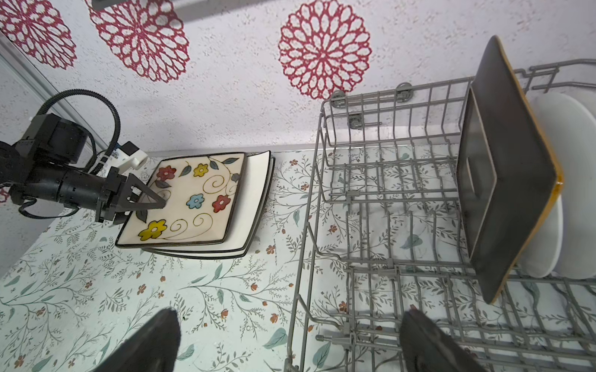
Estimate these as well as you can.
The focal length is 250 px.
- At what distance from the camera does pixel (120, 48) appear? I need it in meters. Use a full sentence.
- The depth of pixel (120, 48) is 0.532 meters.
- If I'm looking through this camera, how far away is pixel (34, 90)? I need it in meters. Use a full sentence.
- Pixel (34, 90) sits 0.639 meters from the camera.
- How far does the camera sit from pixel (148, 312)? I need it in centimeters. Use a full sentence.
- Along the camera's viewing axis, pixel (148, 312) is 39.9 centimeters out.
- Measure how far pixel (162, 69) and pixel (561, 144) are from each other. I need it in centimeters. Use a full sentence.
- The distance from pixel (162, 69) to pixel (561, 144) is 66.1 centimeters.
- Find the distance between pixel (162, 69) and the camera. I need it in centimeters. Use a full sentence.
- The depth of pixel (162, 69) is 54.9 centimeters.
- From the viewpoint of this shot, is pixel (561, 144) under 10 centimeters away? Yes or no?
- no
